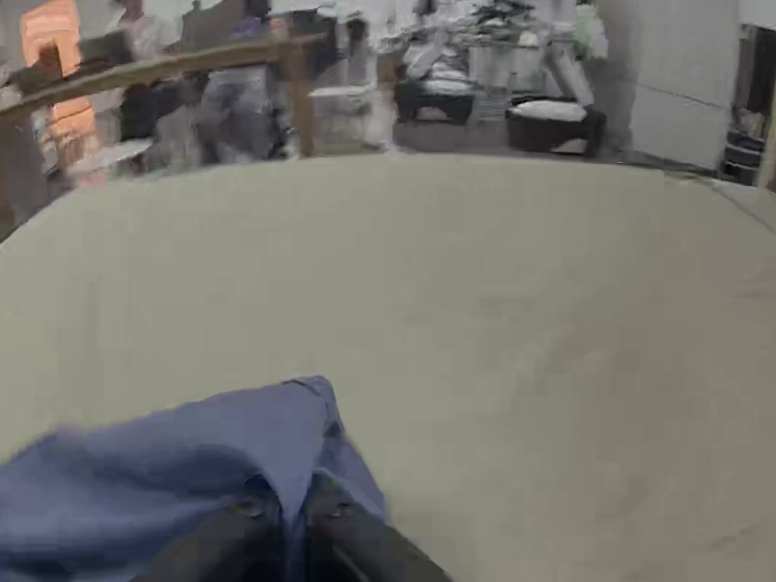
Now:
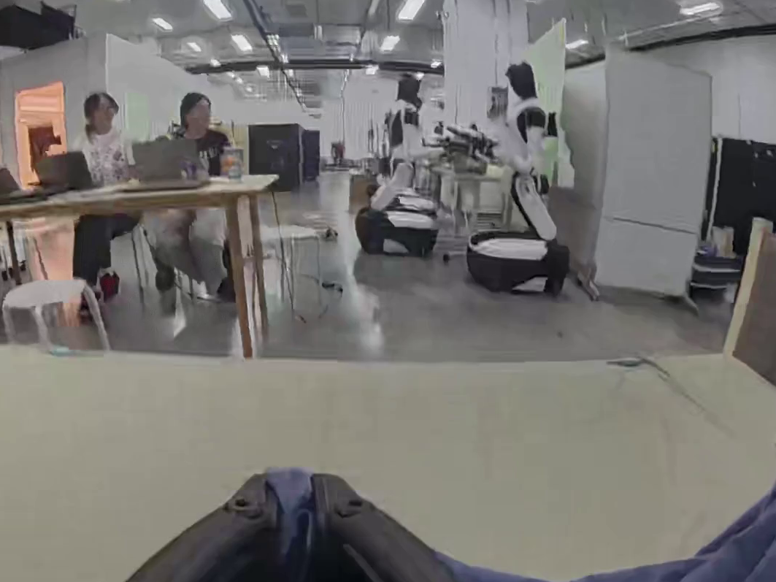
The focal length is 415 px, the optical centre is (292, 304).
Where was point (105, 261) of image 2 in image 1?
[152, 140]
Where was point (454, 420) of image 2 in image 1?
[547, 189]
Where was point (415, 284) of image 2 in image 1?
[454, 147]
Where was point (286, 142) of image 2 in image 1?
[308, 24]
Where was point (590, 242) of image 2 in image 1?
[626, 111]
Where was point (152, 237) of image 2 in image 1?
[197, 115]
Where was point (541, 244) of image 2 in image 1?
[579, 107]
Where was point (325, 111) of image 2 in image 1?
out of view
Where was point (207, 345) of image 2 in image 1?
hidden
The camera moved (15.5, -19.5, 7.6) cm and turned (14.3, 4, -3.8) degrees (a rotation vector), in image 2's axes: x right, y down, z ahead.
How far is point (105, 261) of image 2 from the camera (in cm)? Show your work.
In image 1: (152, 140)
Lens distortion: too large to triangulate
Depth ≈ 222.3 cm
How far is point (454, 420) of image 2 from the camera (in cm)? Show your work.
In image 1: (547, 189)
Lens distortion: too large to triangulate
Depth ≈ 61.5 cm
